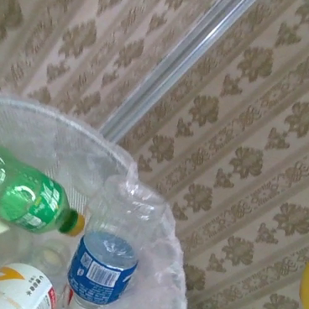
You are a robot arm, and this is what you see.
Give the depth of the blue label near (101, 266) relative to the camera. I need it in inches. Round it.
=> Approx. 12 in
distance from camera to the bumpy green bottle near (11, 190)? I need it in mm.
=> Approx. 299 mm
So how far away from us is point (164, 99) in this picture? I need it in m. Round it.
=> Approx. 0.76 m
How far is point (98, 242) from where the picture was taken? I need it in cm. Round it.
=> Approx. 33 cm
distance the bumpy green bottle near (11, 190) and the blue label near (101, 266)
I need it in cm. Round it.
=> Approx. 11 cm
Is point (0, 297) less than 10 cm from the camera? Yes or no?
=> No
